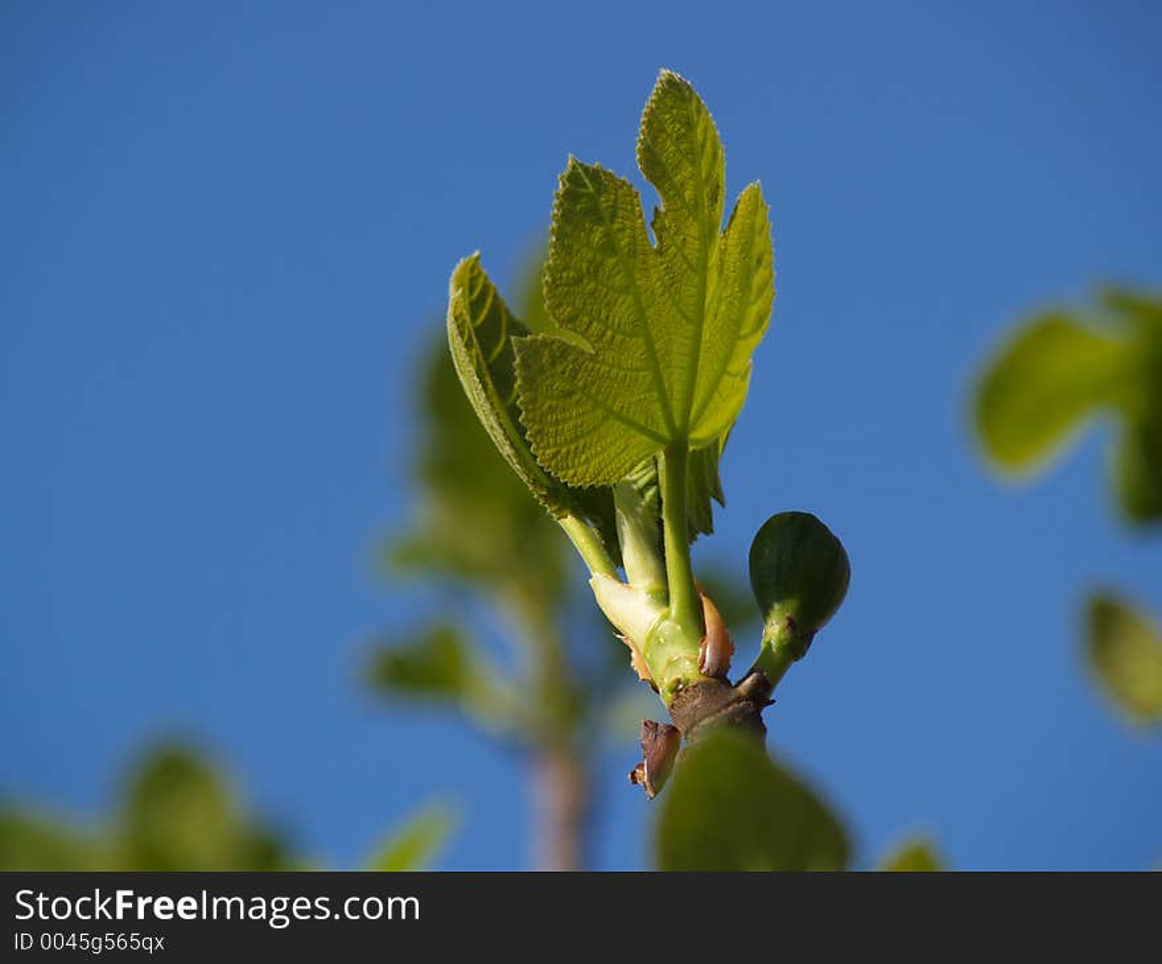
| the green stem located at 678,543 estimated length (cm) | 3 |
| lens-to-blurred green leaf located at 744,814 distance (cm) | 28 |
